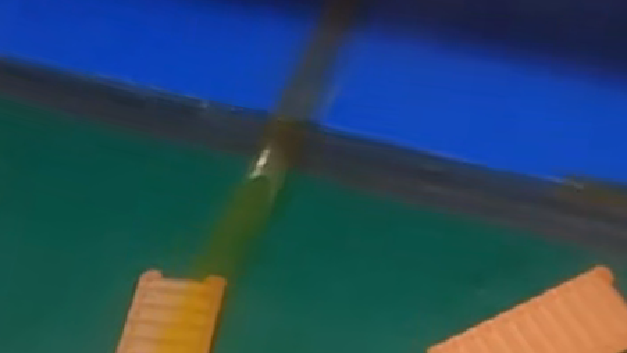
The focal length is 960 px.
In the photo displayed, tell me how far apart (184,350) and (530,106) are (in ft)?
1.688

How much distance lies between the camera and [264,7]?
1.353m

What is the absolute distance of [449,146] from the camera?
111.1cm

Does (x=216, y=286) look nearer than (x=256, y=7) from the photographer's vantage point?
Yes

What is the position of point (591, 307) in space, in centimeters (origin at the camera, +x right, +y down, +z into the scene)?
(23.4, 11.0, 79.4)

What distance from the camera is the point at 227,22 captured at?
4.445ft

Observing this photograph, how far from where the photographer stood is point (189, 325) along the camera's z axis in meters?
0.815

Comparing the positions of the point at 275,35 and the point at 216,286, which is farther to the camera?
the point at 275,35

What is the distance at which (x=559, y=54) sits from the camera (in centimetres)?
109.1

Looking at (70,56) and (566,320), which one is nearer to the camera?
(566,320)

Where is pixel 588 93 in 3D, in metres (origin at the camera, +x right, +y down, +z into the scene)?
(0.314, -0.094, 1.075)

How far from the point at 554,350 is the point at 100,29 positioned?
0.803 m

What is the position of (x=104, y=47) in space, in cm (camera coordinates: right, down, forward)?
(-28.5, -17.6, 132.4)

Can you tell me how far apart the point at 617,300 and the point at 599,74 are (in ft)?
1.182

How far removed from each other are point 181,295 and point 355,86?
0.396 m

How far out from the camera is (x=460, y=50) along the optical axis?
1.122 m

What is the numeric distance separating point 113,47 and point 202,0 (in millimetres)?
138

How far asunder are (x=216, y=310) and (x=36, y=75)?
374 millimetres

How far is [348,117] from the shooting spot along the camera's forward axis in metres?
1.115

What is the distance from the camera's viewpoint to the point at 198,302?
2.700 ft

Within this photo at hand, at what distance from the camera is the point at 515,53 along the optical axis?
3.636 feet
